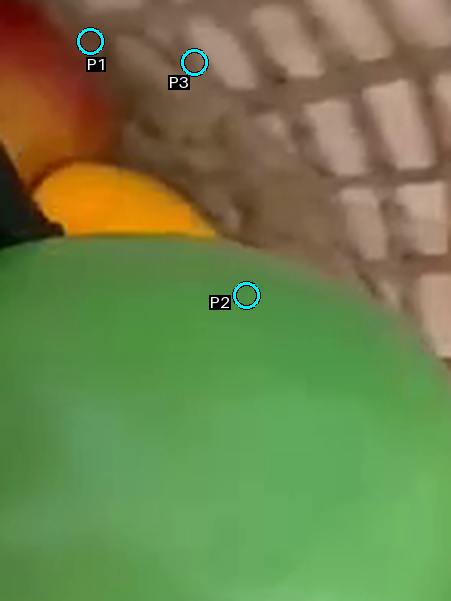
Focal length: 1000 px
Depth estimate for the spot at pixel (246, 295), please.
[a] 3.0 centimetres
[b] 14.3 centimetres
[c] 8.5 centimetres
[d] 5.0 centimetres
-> [c]
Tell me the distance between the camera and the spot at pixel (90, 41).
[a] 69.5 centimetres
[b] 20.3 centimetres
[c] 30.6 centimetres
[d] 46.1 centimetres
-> [c]
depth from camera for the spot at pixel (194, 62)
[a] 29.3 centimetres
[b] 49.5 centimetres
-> [a]
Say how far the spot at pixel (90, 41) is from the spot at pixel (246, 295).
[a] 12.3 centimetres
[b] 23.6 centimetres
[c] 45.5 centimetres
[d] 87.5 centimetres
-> [b]
